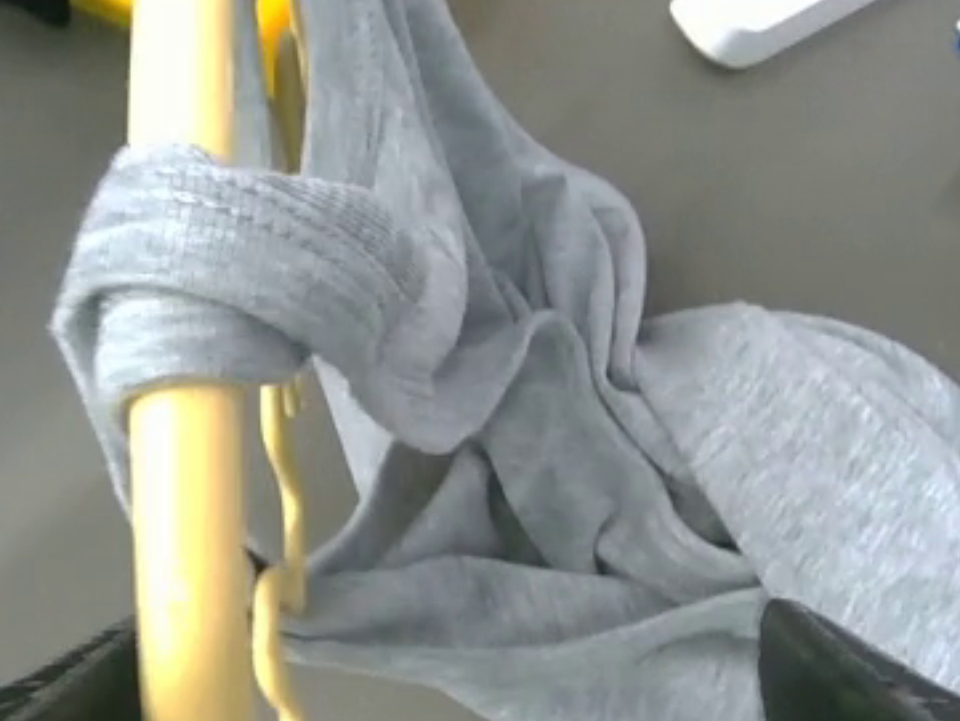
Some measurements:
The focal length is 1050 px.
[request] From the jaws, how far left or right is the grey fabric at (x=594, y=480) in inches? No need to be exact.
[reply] right 1 inch
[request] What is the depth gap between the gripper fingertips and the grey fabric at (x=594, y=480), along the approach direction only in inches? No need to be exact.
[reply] about 4 inches
